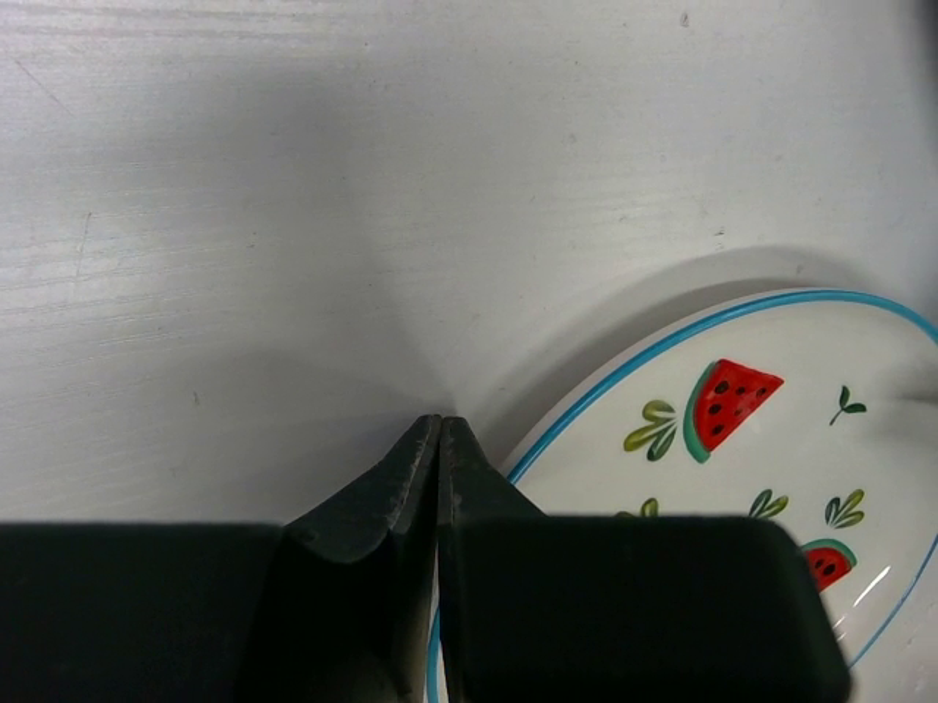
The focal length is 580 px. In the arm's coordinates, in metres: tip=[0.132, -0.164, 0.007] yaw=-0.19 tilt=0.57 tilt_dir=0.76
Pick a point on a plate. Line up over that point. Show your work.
Plate: pixel (780, 406)
Going straight down, the gripper lands at: (442, 426)
Gap right in the picture ≈ 0.110 m
Gap up in the picture ≈ -0.011 m (as if seen from straight overhead; perspective puts the point's pixel above the landing spot)
Picture right, in the arm's axes = (cos(yaw), sin(yaw)) = (cos(-0.19), sin(-0.19)) = (0.982, -0.189)
Picture up, in the arm's axes = (-sin(yaw), cos(yaw)) = (0.189, 0.982)
Move = gap right × picture right + gap up × picture up = 0.110 × (0.982, -0.189) + (-0.011) × (0.189, 0.982) = (0.106, -0.032) m
Goal = tip + move = (0.132, -0.164) + (0.106, -0.032) = (0.238, -0.196) m
Length of the move = √(0.106² + (-0.032)²) = 0.111 m
Lined up to begin with (within 0.02 m)? 0.111 ≥ 0.02, so no
